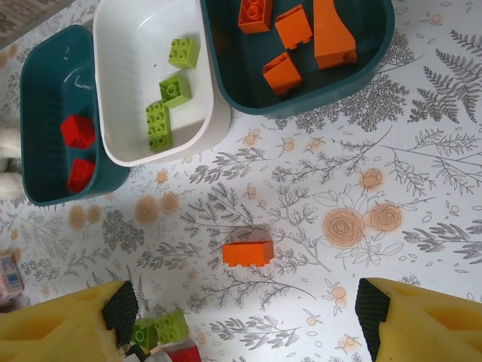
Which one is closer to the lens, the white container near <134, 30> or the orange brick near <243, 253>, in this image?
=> the orange brick
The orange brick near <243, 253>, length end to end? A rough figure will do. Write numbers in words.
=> two inches
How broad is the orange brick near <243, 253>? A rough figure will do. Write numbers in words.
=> one inch
